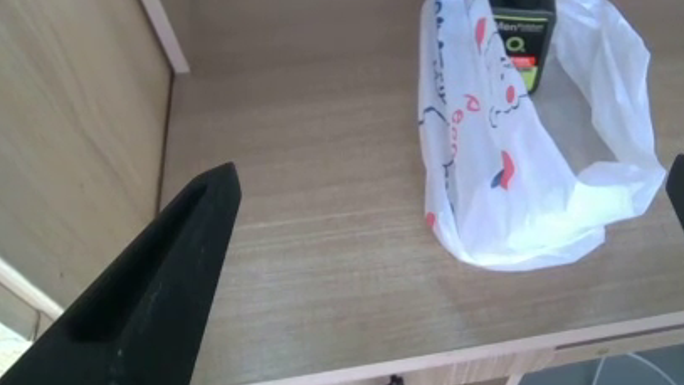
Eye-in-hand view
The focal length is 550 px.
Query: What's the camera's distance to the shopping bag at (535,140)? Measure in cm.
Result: 32.3 centimetres
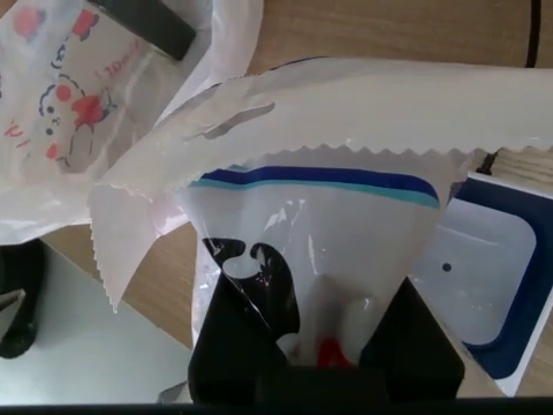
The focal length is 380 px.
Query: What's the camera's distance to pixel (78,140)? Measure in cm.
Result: 41.0 centimetres
